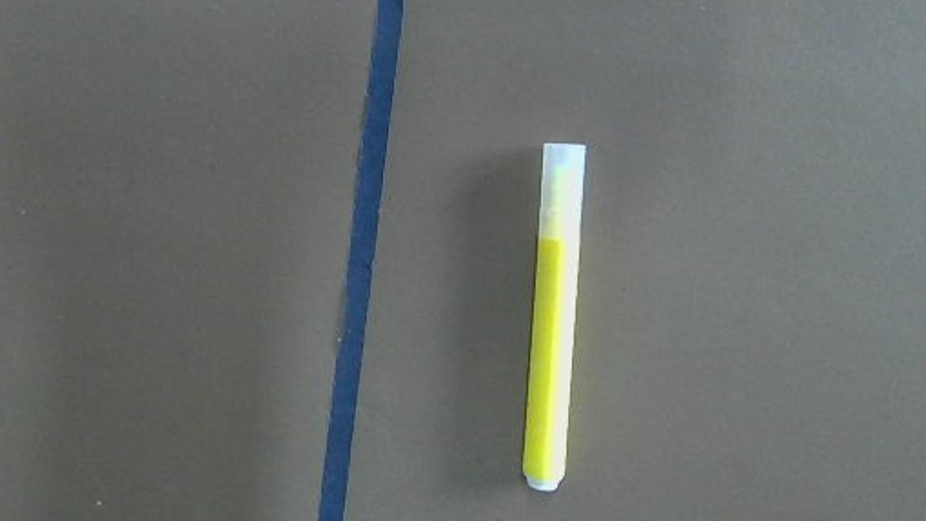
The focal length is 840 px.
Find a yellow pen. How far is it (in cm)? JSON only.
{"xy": [561, 193], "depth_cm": 31.4}
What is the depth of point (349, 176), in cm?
32.1
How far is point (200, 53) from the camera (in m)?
0.318
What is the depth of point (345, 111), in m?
0.319
